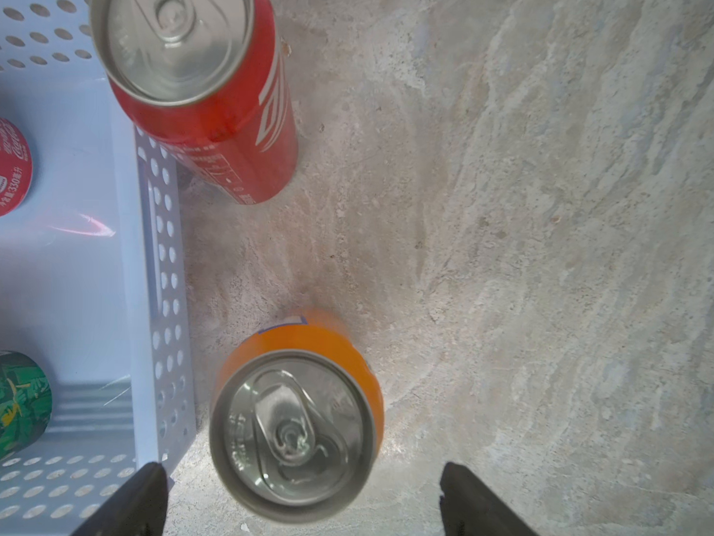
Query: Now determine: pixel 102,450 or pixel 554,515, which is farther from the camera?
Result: pixel 554,515
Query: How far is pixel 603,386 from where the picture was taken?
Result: Approximately 232 mm.
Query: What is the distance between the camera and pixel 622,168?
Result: It's roughly 236 mm from the lens.
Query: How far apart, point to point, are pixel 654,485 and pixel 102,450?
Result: Looks like 357 mm.
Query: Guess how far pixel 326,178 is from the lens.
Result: 218 mm or so.
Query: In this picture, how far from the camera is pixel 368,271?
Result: Close to 219 mm.
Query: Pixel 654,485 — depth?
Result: The camera is 234 mm from pixel 654,485.
